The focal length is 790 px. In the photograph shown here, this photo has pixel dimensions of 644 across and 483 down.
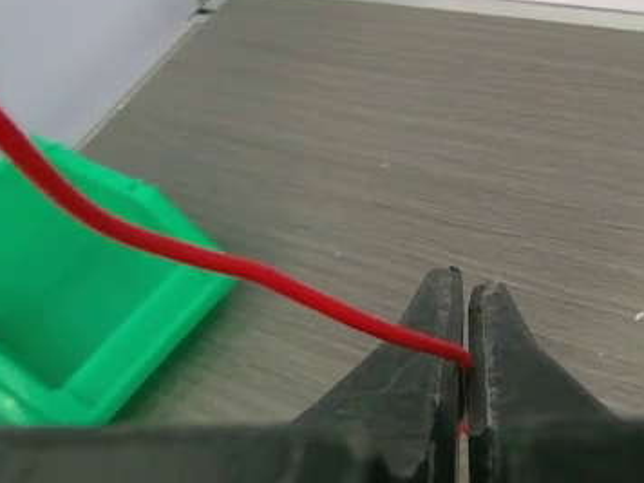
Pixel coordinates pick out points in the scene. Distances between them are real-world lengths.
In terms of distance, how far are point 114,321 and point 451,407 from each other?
1.499 ft

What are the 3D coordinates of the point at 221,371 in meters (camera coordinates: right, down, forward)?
(-0.053, 0.073, 0.463)

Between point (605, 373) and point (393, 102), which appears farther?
point (393, 102)

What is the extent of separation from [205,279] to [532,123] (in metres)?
0.22

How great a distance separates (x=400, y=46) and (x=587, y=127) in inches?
7.16

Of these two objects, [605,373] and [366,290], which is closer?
[605,373]

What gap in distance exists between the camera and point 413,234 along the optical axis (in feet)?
1.53

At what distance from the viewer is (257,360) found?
45.7cm

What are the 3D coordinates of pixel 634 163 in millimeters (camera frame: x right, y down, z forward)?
(181, -45, 430)

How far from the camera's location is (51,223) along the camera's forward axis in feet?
1.84

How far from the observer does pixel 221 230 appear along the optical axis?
0.54 metres

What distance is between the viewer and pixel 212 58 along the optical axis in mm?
679

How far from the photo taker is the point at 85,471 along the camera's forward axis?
3.7cm

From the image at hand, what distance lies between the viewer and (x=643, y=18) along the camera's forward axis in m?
0.51

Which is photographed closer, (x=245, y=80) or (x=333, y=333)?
(x=333, y=333)

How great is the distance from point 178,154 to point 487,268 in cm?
28.0

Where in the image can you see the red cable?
(51,179)

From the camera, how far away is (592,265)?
40.0 cm
